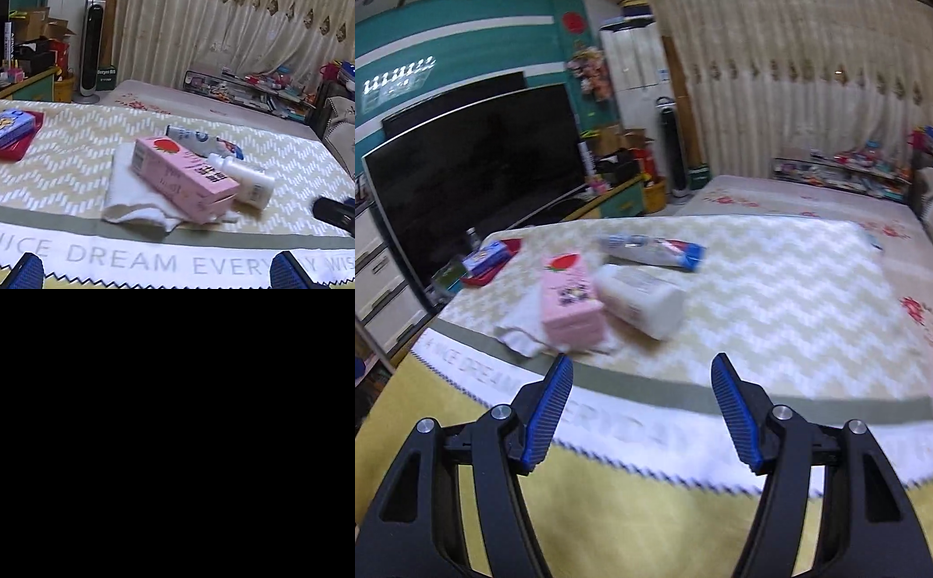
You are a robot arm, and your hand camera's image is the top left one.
**Say whether the spot at pixel (340, 112) sits closer to the lens than the pink carton seen at (183, 175) does. Return a boolean.**
false

**I'd like to know which is nearer the camera: the spot at pixel (203, 253) or the spot at pixel (352, 218).**
the spot at pixel (352, 218)

**What's the as-the-crow-flies distance from the spot at pixel (207, 118) to the white cloth seen at (128, 194)?**
184.4 cm

